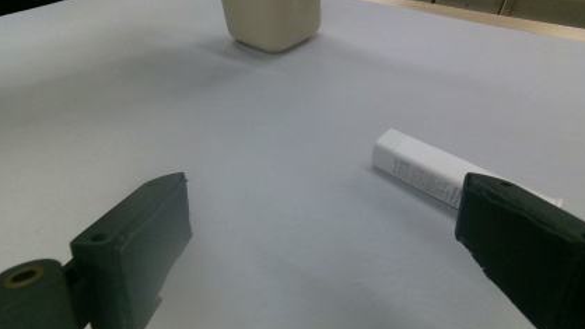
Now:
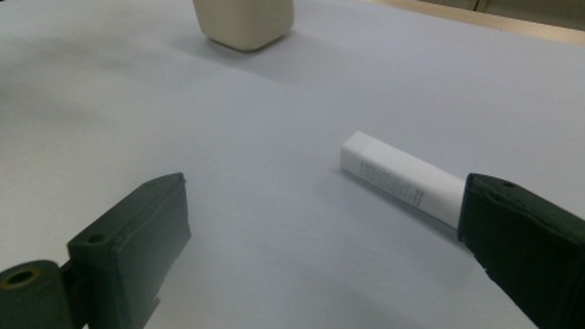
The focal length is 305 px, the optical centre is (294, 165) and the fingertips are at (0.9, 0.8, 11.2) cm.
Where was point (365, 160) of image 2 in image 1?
[400, 157]
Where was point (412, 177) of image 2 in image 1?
[448, 174]
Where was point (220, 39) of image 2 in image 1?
[247, 41]
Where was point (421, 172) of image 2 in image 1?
[459, 169]
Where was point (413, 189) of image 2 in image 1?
[451, 187]
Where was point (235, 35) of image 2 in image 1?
[263, 36]
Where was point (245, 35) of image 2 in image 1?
[272, 36]
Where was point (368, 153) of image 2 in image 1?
[402, 150]
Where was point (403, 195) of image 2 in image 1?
[439, 193]
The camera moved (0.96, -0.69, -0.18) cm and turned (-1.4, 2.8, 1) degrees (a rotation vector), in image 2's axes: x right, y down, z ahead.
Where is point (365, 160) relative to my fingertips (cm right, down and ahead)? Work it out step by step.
In image 1: (400, 157)
Lens distortion: small
With the camera's turn undone = (400, 157) rotated by (1.4, -2.8, -1) degrees = (383, 148)
Shift in x = 383 − 365 = 18 px
Pixels from centre = 383 − 294 = 89 px
Depth = (focal length × move right − pixels from centre × move ahead) / shift = (305 × 0.96 − 89 × (-0.18)) / 18 = (292.8 − (-16.02)) / 18 = 308.82 / 18 = 17.2 cm
Right of the camera = (x − centre x) × depth / focal length = (365 − 294) × 17.2 / 305 = 4.0 cm
Down from the camera = (y − centre y) × depth / focal length = (160 − 165) × 17.2 / 305 = -0.3 cm
From the fingertips = (right, down, depth) − fingertips = (4.0, -0.3, 17.2) − (0.9, 0.8, 11.2) = (3.1, -1.1, 6.0) cm
If I closed now, would that point be between the fingertips? no
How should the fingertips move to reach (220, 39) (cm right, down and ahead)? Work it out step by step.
In image 1: (247, 41)
Lens distortion: small
With the camera's turn undone = (247, 41) rotated by (1.4, -2.8, -1) degrees = (229, 32)
Shift in x = 229 − 220 = 9 px, too small to triangulate
Depth by eye ≈ 30.2 cm
Right of the camera = (x − centre x) × depth / focal length = (220 − 294) × 30.2 / 305 = -7.3 cm
Down from the camera = (y − centre y) × depth / focal length = (39 − 165) × 30.2 / 305 = -12.5 cm
From the fingertips = (right, down, depth) − fingertips = (-7.3, -12.5, 30.2) − (0.9, 0.8, 11.2) = (-8.2, -13.3, 19.0) cm
If I closed now, would that point be between the fingertips? no
